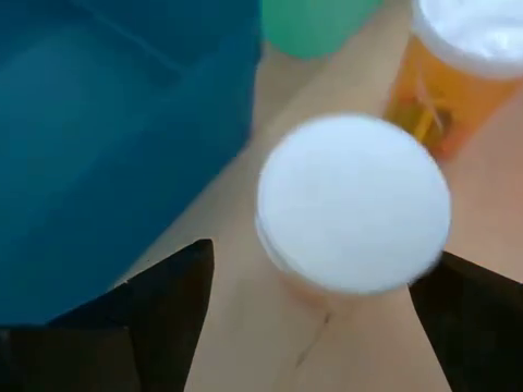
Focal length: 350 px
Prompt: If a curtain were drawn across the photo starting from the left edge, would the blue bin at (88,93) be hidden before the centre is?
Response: yes

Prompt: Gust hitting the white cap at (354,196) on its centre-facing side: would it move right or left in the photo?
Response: right

